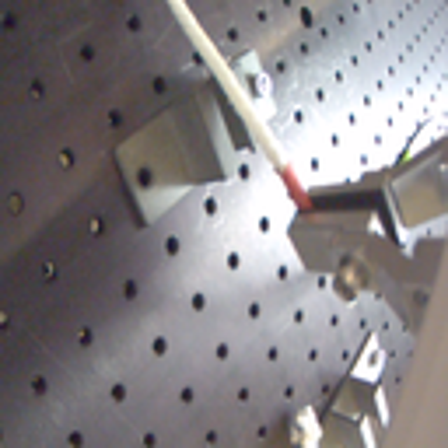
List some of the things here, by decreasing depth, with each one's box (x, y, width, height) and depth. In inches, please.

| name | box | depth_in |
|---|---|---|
| grey metal bracket | [290, 332, 98, 116] | 9.4 |
| grey metal bracket | [116, 52, 160, 172] | 5.8 |

